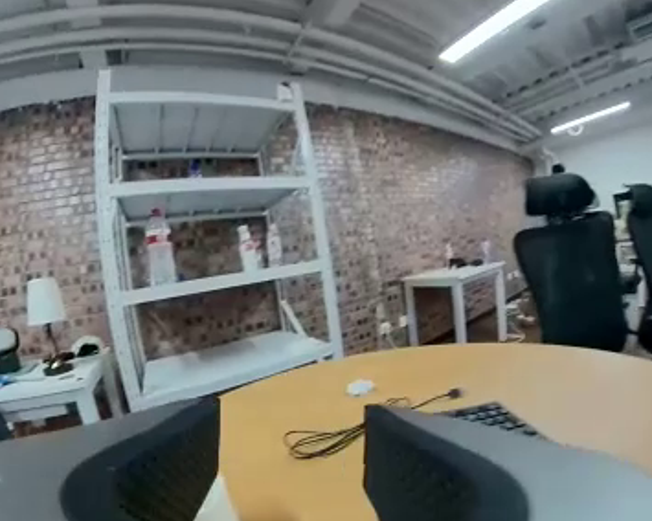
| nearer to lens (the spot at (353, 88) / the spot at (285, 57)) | spot at (285, 57) |
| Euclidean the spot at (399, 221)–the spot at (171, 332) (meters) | 1.98 |
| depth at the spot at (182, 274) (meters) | 1.52 |
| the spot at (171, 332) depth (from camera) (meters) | 1.46 |
